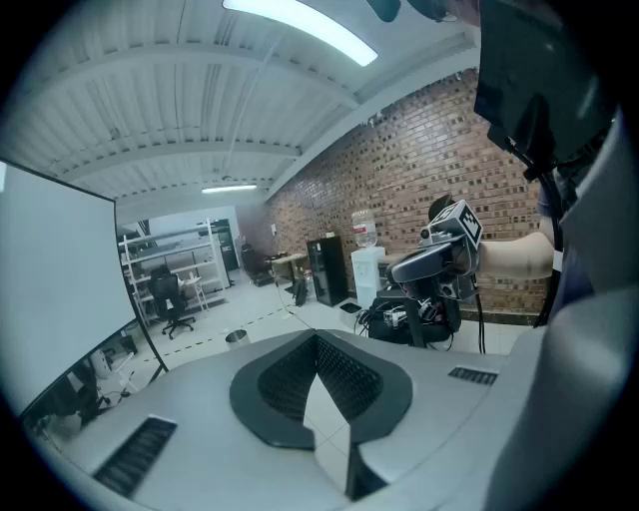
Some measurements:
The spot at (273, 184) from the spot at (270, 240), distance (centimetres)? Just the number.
179.3

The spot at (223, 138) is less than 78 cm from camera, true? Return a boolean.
False

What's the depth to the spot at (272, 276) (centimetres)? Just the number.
437.9

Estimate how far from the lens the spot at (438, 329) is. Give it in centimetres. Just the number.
61.8

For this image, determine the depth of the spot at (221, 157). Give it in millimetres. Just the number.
2286

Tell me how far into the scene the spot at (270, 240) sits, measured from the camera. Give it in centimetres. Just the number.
487.5

